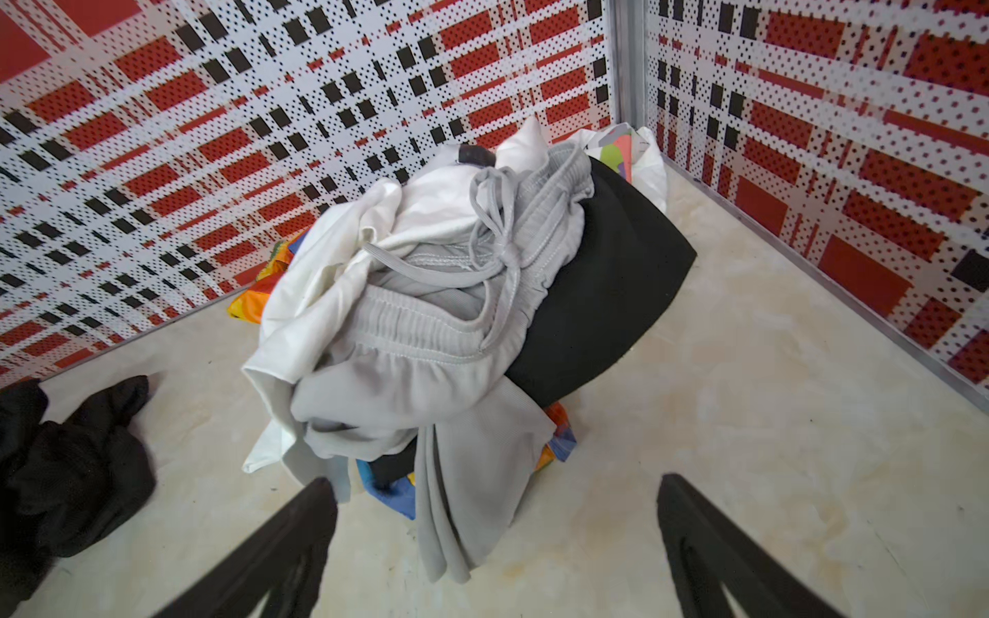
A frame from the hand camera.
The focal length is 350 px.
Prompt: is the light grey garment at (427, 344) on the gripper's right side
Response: no

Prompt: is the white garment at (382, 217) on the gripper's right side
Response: no

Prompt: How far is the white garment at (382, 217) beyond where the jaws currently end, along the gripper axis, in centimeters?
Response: ~19.3 centimeters

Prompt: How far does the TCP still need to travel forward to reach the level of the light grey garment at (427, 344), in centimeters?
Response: ~10.8 centimeters

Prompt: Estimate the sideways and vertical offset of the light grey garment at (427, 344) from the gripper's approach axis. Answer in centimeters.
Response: left: 4.0 centimeters, then down: 2.3 centimeters

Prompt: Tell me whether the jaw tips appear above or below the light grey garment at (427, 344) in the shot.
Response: below

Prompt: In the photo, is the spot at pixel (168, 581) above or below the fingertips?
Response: below

